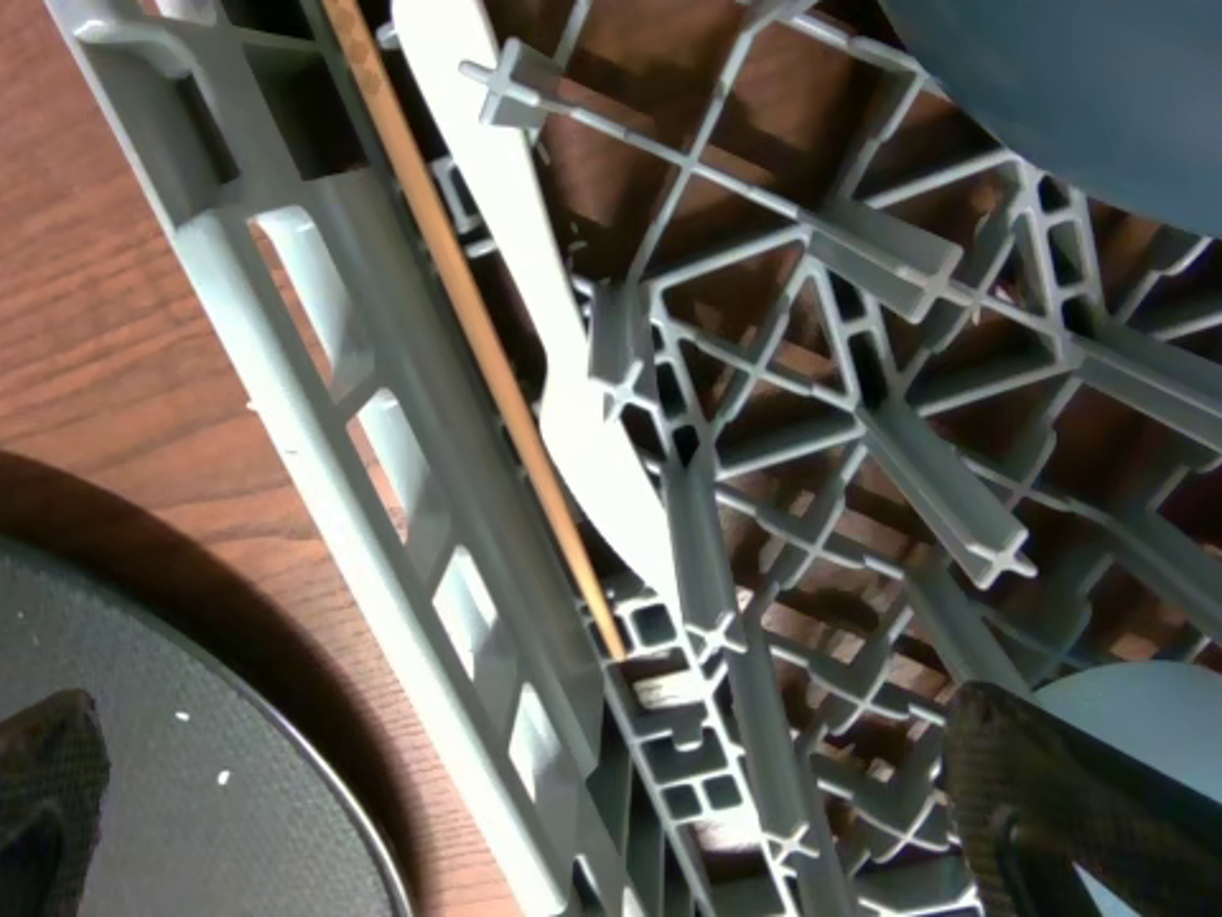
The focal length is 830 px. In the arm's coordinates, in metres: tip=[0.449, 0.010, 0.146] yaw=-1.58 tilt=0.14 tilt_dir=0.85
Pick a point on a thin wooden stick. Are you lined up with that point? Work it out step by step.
Thin wooden stick: at (360, 47)
Spot straight below the gripper: (577, 429)
Gap right in the picture: about -0.054 m
Gap up in the picture: about 0.091 m
Picture right, in the arm's axes = (cos(yaw), sin(yaw)) = (cos(-1.58), sin(-1.58)) = (-0.009, -1.000)
Picture up, in the arm's axes = (-sin(yaw), cos(yaw)) = (1.000, -0.009)
Move = gap right * picture right + gap up * picture up = -0.054 * (-0.009, -1.000) + 0.091 * (1.000, -0.009) = (0.091, 0.053) m
New position = tip + move = (0.449, 0.010) + (0.091, 0.053) = (0.540, 0.063) m
Distance to move = sqrt(0.091^2 + 0.053^2) = 0.105 m
Lined up (within 0.02 m)? 0.105 >= 0.02, so no
